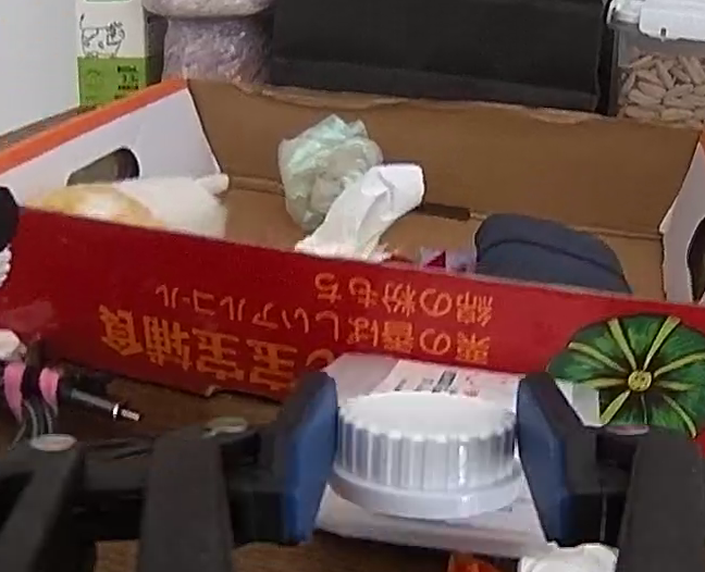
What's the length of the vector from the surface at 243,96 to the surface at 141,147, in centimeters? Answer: 7.9 centimeters
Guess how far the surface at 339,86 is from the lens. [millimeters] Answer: 613 millimeters
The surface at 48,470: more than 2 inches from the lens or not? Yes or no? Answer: yes
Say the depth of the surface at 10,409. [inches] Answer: 11.8 inches
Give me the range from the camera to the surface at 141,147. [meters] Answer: 0.461 meters
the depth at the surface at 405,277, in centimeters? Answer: 25.8 centimeters
